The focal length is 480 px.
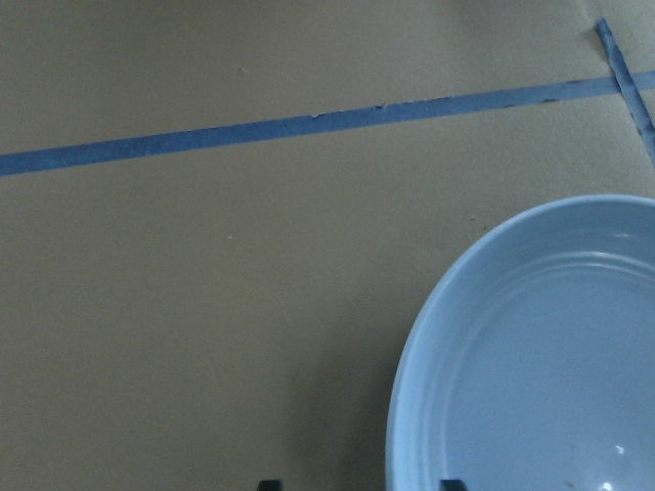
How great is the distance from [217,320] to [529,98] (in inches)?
7.20

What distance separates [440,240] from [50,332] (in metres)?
0.160

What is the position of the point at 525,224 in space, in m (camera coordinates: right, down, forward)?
(0.078, -0.009, 0.187)

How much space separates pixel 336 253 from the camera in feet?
0.657

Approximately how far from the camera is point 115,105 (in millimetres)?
209

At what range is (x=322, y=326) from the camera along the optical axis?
191mm

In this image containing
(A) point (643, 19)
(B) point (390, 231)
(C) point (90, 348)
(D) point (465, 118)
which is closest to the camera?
(C) point (90, 348)

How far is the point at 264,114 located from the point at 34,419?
152mm

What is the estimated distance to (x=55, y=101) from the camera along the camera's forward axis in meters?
0.206

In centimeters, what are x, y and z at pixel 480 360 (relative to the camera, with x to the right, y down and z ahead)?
(6.1, 4.5, 19.0)

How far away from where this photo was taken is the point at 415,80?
0.759 ft

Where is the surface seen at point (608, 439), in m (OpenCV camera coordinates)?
(0.111, 0.075, 0.187)

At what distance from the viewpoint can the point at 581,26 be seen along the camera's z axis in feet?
0.834

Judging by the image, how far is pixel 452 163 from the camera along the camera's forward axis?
0.220 meters

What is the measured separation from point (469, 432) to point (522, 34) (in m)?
0.199

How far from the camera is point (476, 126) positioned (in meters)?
0.227

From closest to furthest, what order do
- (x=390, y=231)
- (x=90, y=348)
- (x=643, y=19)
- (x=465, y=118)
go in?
(x=90, y=348) → (x=390, y=231) → (x=465, y=118) → (x=643, y=19)

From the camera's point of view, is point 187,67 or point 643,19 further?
point 643,19

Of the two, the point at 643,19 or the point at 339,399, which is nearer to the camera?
the point at 339,399

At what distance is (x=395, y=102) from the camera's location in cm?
22.6

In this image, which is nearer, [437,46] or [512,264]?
[512,264]

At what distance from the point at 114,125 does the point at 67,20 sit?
0.060 meters
